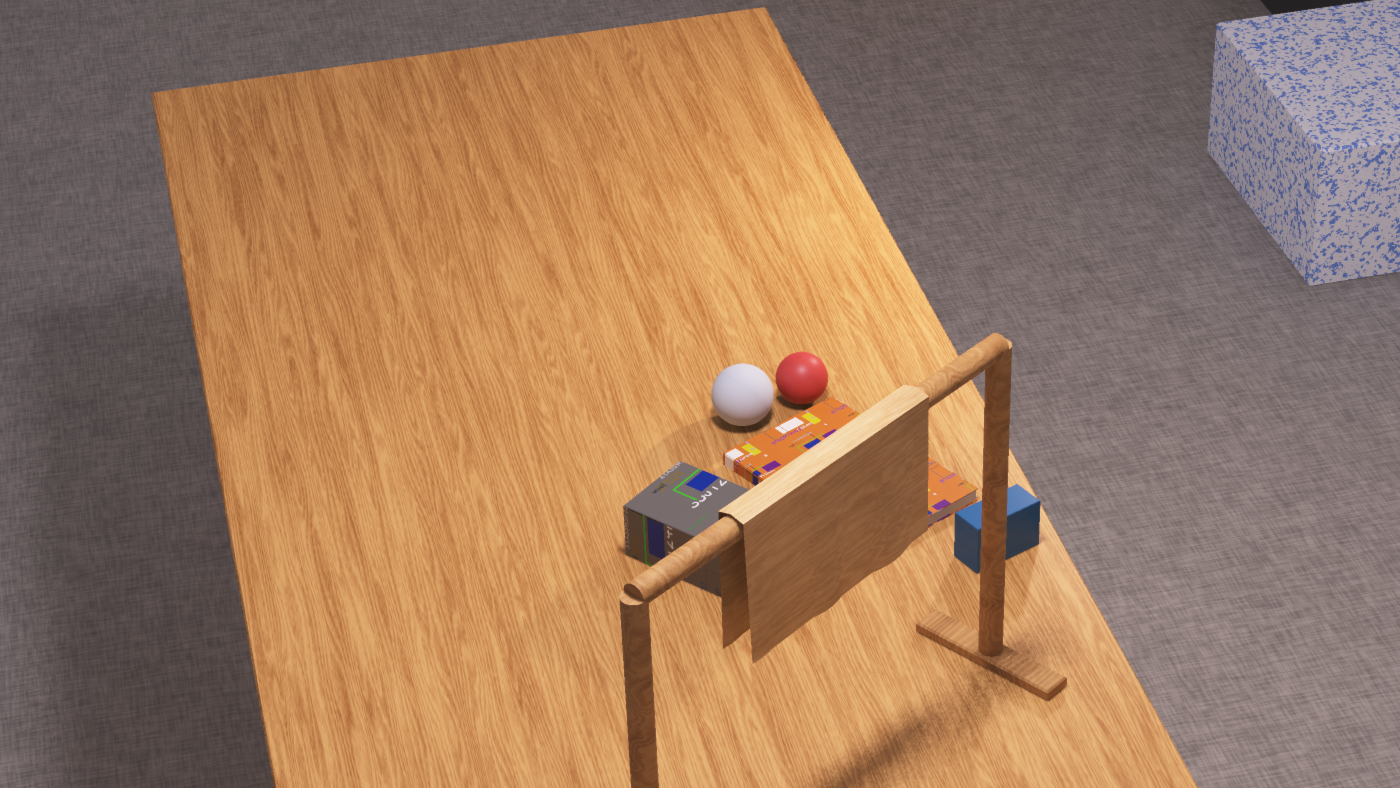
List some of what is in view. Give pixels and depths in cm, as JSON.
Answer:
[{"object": "block", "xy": [1016, 532], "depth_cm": 301.4}]

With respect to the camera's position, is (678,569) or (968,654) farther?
(968,654)

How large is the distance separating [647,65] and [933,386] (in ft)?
4.493

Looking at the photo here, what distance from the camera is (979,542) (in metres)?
2.987

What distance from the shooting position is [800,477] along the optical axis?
251.7cm

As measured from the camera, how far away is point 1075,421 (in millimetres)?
4472

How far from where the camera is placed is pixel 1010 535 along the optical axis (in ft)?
9.876

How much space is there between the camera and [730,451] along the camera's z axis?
3.168 metres

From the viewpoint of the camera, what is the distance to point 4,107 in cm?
537.4

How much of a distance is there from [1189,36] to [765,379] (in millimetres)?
2463

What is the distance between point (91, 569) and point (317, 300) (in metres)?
0.963

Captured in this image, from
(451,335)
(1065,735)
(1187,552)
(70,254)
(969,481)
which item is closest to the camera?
(1065,735)

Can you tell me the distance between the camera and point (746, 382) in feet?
10.469

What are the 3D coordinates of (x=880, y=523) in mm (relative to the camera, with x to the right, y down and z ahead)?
(157, 113, 2624)

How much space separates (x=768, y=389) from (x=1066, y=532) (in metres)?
1.156

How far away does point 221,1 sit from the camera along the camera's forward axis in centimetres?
568.5

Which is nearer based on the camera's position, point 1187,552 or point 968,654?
point 968,654

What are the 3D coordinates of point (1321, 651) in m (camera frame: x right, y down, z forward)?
(0.827, 0.343, 4.020)
